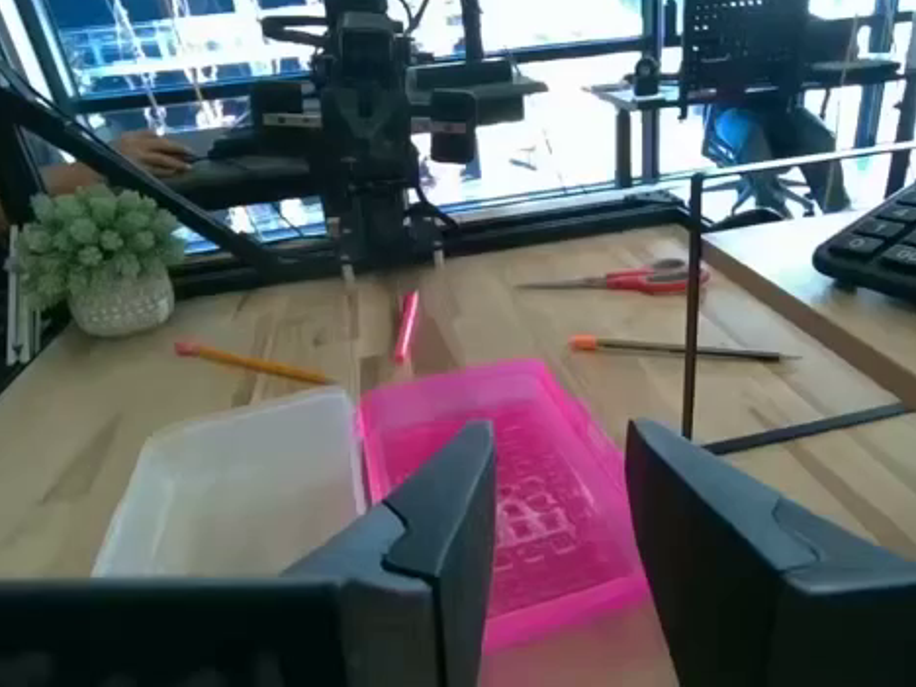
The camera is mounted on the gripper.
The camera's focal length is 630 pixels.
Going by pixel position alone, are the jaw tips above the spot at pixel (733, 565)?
yes
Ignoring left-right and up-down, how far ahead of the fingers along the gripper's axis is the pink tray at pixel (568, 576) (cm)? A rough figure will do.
16
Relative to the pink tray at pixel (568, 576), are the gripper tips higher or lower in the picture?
higher
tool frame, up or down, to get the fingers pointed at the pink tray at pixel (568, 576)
down
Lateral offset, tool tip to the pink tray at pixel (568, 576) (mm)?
21 right
